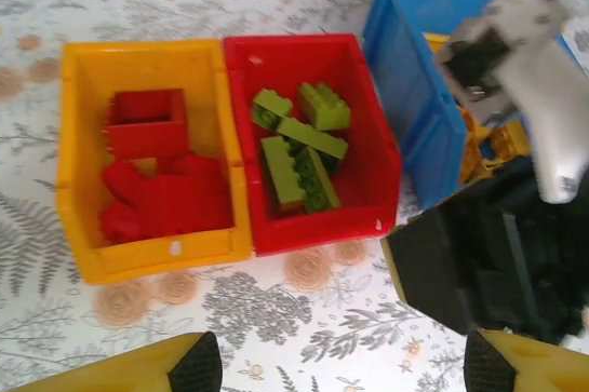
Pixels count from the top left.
**Question:** If this photo were flipped vertically, which side would the glossy yellow bin seen at (143, 50) be on, left or right?
**Answer:** left

**Question:** Would cropping away the left half of the photo leave the glossy yellow bin seen at (143, 50) in it?
**Answer:** no

**Question:** To set a sponge in the same half of the image as the part of the blue bin seen at (401, 78), should the robot put it in the right or left half?
**Answer:** right

